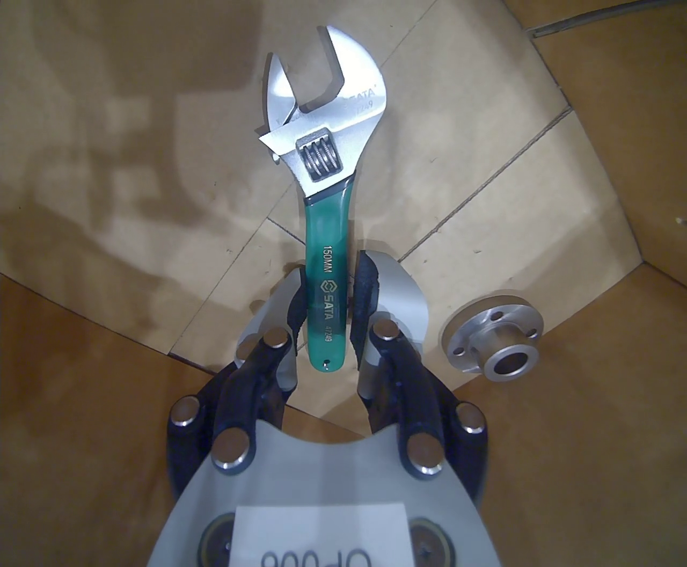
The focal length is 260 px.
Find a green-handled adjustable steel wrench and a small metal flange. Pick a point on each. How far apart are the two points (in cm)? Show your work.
Green-handled adjustable steel wrench: at (320, 144), depth: about 9.1 cm
Small metal flange: at (492, 337), depth: about 13.4 cm
Gap across the image: about 12.0 cm
Depth gap = 13.4 - 9.1 = 4.3 cm
Total distance = sqrt(gap across the image^2 + depth gap^2) = sqrt(12.0^2 + 4.3^2) = 12.7 cm
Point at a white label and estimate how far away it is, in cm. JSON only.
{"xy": [371, 534], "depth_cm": 4.3}
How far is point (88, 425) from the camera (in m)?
0.109
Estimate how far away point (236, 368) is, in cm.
8.4
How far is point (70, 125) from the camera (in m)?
0.088
